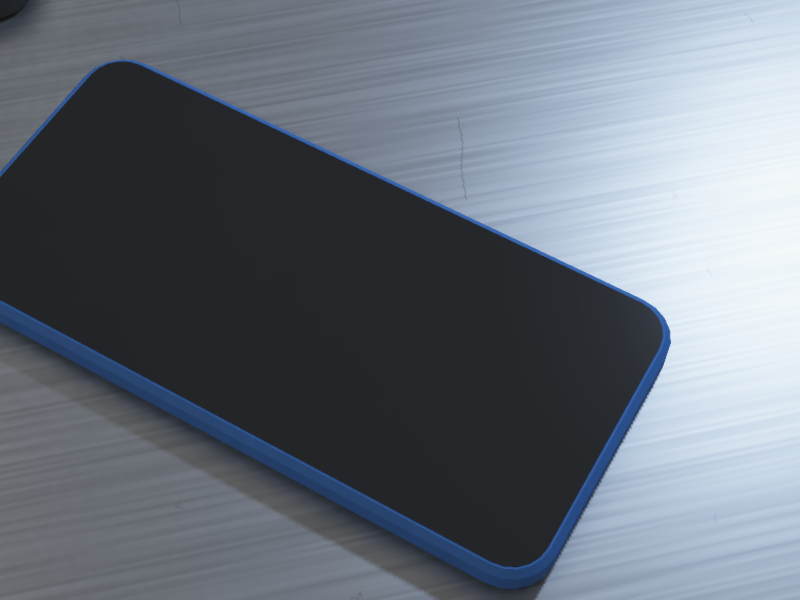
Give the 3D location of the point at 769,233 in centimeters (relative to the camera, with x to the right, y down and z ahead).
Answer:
(8.6, -1.5, 36.1)

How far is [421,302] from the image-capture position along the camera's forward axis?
1.112ft

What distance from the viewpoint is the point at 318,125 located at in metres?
0.38

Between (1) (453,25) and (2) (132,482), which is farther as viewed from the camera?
(1) (453,25)

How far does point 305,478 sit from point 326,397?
0.059 ft

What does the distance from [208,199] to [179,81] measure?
3.6cm

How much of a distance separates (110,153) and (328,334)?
0.231 feet

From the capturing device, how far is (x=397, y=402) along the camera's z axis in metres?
0.33

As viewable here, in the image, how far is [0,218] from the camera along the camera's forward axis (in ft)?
1.14

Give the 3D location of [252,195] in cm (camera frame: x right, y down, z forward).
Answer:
(-3.4, -2.4, 35.3)

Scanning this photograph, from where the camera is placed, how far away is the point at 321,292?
0.34 m

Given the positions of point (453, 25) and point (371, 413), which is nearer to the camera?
point (371, 413)

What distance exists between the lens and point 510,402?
32.6 centimetres

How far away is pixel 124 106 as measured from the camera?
14.41 inches

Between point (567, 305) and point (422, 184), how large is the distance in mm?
50

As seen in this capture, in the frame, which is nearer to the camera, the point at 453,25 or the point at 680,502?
the point at 680,502

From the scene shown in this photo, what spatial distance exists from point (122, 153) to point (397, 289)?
0.07m

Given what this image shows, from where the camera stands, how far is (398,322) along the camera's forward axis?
0.34 meters

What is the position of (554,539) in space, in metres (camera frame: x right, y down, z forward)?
(0.031, 0.048, 0.310)

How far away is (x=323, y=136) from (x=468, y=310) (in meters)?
0.06

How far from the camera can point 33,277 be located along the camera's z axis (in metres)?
0.34
